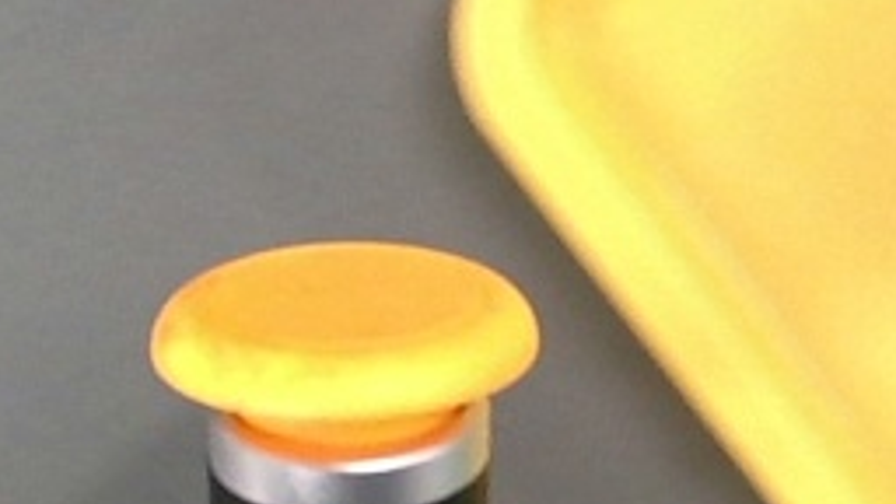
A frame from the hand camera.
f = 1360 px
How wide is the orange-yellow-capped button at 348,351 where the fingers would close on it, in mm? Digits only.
38
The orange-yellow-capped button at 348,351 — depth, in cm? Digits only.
13.1
